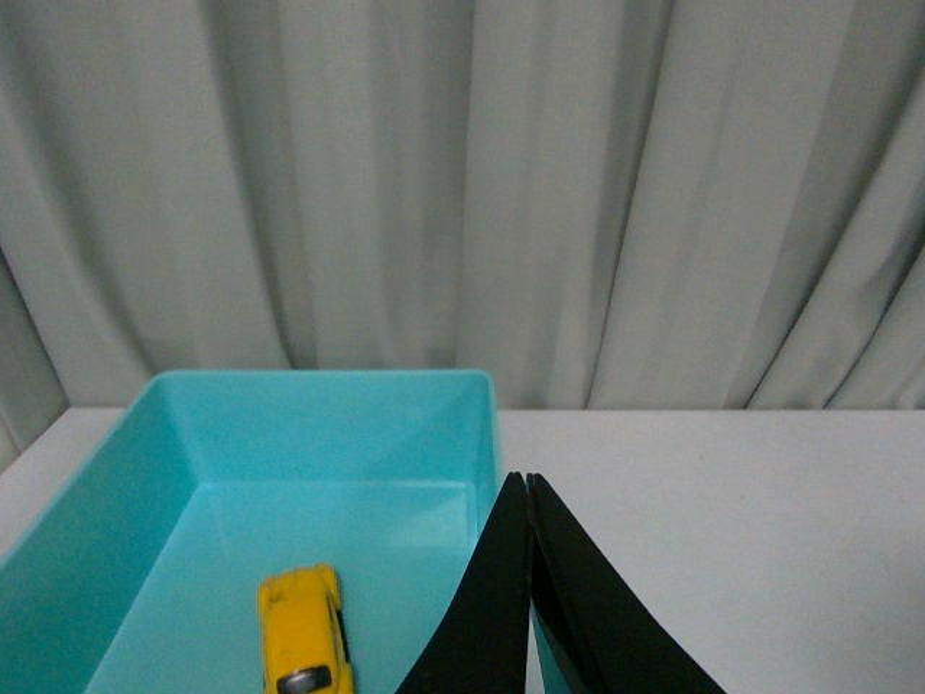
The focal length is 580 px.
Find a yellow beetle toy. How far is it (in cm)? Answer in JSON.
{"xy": [305, 651], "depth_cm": 29.7}
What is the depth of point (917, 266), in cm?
45.1
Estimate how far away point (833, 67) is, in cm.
37.5
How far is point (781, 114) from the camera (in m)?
0.389
